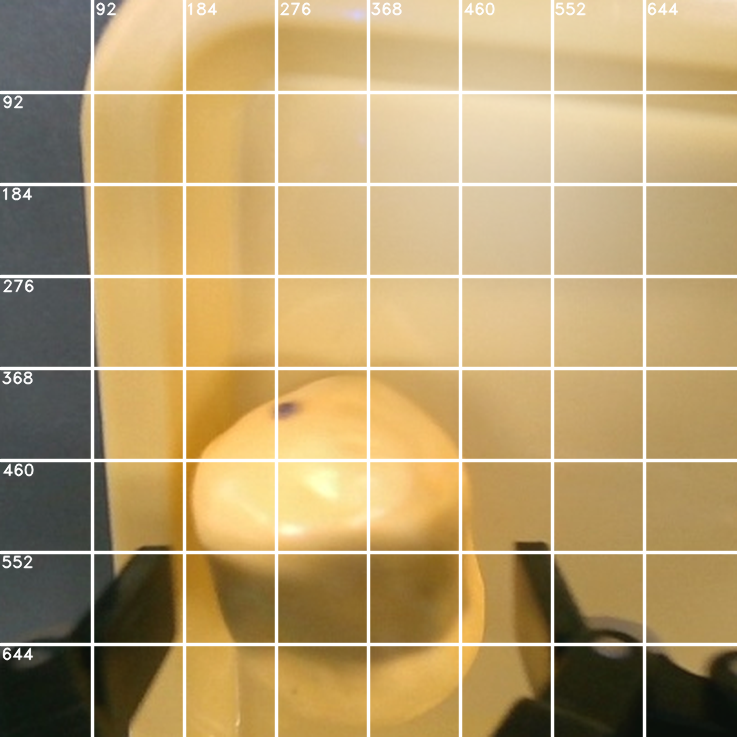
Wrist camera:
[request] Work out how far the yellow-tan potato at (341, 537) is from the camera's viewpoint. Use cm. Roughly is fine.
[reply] 14
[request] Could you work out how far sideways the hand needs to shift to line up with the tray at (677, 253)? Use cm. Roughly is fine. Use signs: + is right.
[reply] 8
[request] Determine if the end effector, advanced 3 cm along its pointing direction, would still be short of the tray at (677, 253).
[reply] no
